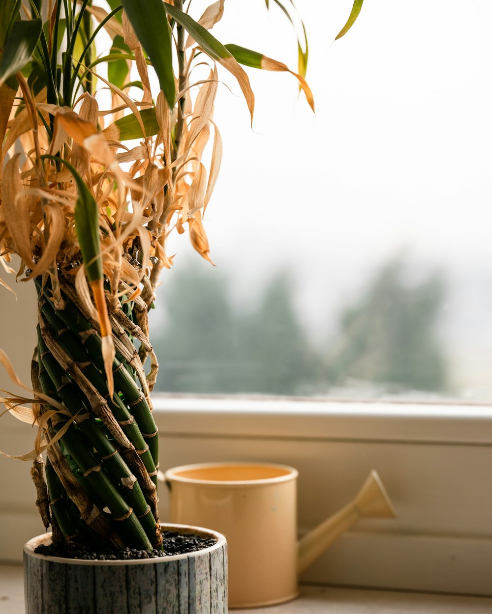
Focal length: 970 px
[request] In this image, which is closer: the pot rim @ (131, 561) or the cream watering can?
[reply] The pot rim
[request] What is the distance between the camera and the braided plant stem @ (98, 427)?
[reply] 72.1 cm
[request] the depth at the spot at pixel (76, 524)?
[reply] 74.7 cm
